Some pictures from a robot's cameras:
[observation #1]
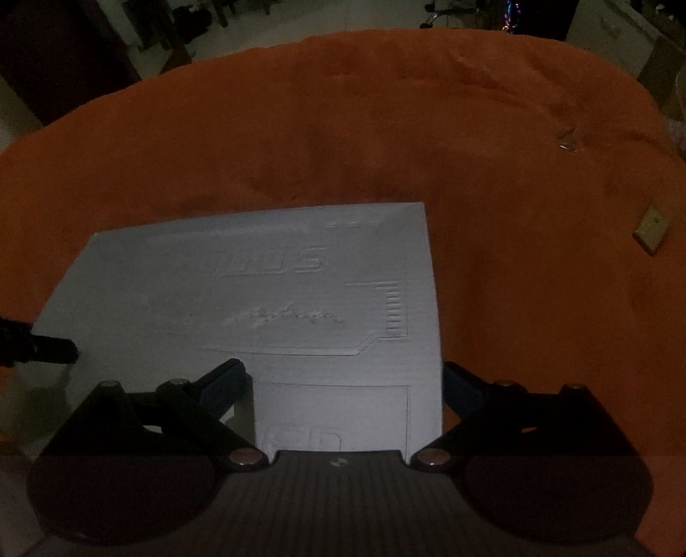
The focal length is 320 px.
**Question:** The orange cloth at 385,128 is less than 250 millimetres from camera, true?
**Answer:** No

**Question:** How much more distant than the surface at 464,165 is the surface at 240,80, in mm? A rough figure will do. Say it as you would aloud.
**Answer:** One hundred five millimetres

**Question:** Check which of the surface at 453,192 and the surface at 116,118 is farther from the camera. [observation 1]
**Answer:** The surface at 116,118

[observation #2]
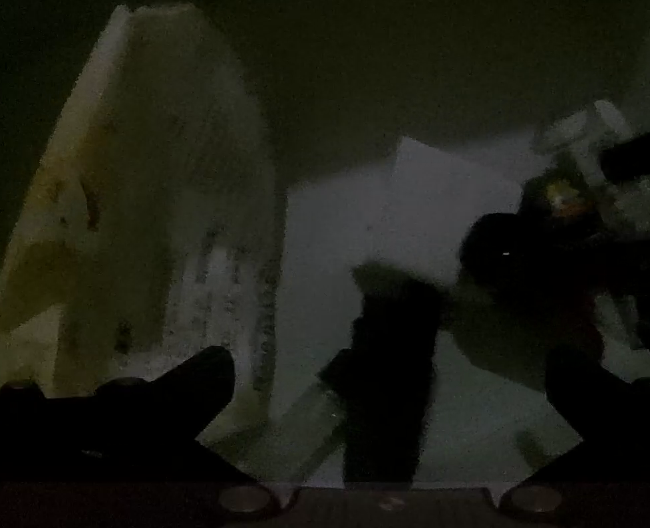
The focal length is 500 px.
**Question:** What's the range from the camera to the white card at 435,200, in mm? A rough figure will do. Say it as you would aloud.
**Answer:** Two hundred seventeen millimetres

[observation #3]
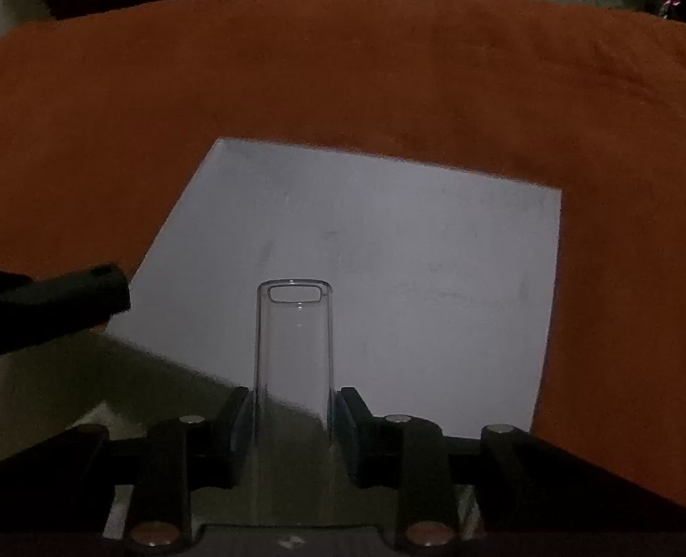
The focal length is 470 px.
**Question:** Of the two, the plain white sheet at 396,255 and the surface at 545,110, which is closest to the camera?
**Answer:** The plain white sheet at 396,255

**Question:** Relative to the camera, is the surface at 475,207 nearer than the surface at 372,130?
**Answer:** Yes

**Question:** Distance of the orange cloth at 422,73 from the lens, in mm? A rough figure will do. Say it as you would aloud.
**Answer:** Five hundred forty-two millimetres

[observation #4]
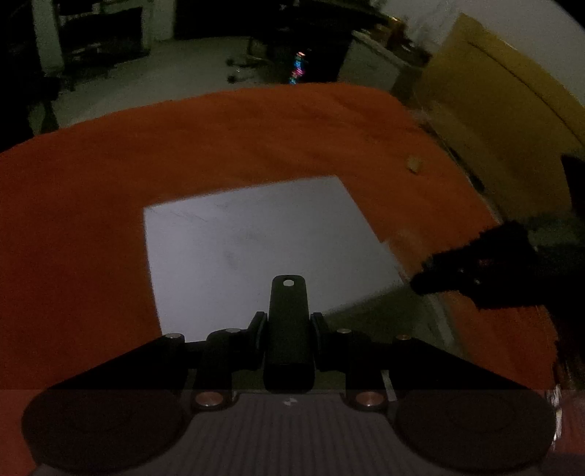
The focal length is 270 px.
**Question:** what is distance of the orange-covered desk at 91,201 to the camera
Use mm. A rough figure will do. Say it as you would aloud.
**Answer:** Three hundred eighty-seven millimetres

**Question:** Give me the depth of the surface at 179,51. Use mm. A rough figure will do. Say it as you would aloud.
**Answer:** One thousand eight hundred thirty-two millimetres

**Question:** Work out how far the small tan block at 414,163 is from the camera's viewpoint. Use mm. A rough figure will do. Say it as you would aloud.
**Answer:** Six hundred thirty-eight millimetres

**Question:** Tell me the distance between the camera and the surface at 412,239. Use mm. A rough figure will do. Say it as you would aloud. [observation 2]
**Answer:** Two hundred sixteen millimetres

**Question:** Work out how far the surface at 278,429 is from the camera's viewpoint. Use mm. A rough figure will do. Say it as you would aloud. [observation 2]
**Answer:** Two hundred eighteen millimetres

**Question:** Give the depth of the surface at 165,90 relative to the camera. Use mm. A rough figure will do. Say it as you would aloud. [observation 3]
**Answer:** Six hundred seventeen millimetres

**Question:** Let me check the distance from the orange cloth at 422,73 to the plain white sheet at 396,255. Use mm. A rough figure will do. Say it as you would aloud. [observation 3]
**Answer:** Two hundred eighty-seven millimetres

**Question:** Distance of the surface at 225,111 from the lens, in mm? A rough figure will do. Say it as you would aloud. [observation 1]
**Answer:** Three hundred seventy-five millimetres

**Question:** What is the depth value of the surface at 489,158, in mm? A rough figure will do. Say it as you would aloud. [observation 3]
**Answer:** Four hundred fifty-eight millimetres

